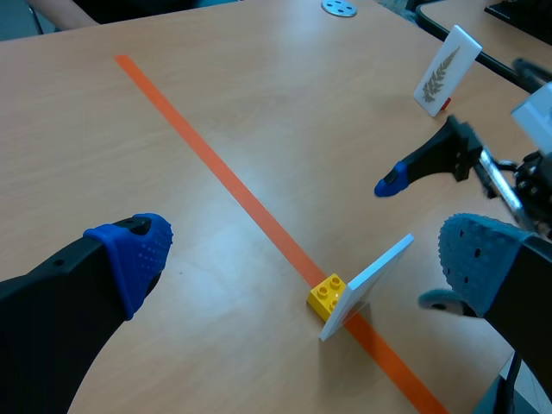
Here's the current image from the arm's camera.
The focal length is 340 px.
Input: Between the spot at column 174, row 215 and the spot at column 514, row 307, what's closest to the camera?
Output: spot at column 514, row 307
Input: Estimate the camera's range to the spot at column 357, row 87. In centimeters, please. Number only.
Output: 51.0
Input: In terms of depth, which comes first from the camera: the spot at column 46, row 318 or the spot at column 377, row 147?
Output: spot at column 46, row 318
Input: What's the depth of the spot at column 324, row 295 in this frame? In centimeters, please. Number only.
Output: 28.8
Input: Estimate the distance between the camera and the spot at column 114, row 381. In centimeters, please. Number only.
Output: 24.9
